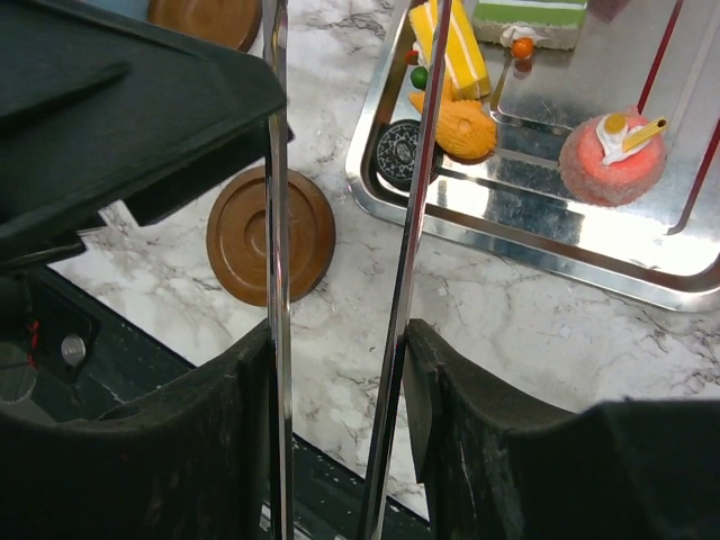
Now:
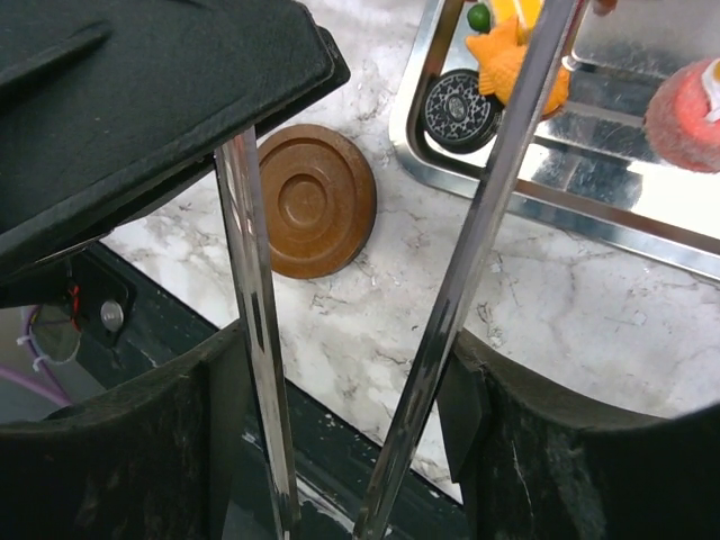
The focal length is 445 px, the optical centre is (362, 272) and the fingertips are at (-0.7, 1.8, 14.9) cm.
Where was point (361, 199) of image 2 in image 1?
[321, 232]
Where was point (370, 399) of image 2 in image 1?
[332, 420]
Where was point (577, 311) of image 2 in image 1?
[514, 327]
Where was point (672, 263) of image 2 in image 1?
[588, 282]
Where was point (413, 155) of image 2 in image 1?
[367, 193]
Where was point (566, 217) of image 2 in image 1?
[500, 245]
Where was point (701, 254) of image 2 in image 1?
[610, 274]
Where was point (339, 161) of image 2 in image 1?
[300, 198]
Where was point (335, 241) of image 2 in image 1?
[298, 270]
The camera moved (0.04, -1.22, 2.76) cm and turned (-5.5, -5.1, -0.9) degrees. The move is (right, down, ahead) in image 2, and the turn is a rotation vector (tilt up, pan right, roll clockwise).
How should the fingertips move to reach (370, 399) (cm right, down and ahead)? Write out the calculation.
Match in image 1: (332, 420)
Lens distortion: small
Without the rotation = (332, 420) rotated by (5.5, 5.1, 0.9) degrees = (370, 373)
Parallax in y = 373 − 399 = -26 px
Pixels from centre = 373 − 272 = 101 px
Depth = (focal length × move down − pixels from centre × move ahead) / parallax = (445 × (-1.22) − 101 × 2.76) / (-26) = (-542.9 − 278.76) / (-26) = -821.66 / (-26) = 31.6 cm
Right of the camera = (x − centre x) × depth / focal length = (370 − 362) × 31.6 / 445 = 0.6 cm
Down from the camera = (y − centre y) × depth / focal length = (399 − 272) × 31.6 / 445 = 9.0 cm
From the fingertips = (right, down, depth) − fingertips = (0.6, 9.0, 31.6) − (-0.7, 1.8, 14.9) = (1.3, 7.2, 16.7) cm
Between the fingers? no
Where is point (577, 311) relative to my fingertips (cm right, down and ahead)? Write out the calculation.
Match in image 1: (514, 327)
Lens distortion: small
Without the rotation = (514, 327) rotated by (5.5, 5.1, 0.9) degrees = (558, 288)
Parallax in y = 288 − 311 = -23 px
Pixels from centre = 288 − 272 = 16 px
Depth = (focal length × move down − pixels from centre × move ahead) / parallax = (445 × (-1.22) − 16 × 2.76) / (-23) = (-542.9 − 44.16) / (-23) = -587.06 / (-23) = 25.5 cm
Right of the camera ≈ 12.5 cm
Down from the camera ≈ 2.3 cm
From the fingertips = (right, down, depth) − fingertips = (12.5, 2.3, 25.5) − (-0.7, 1.8, 14.9) = (13.2, 0.5, 10.6) cm
Between the fingers? no
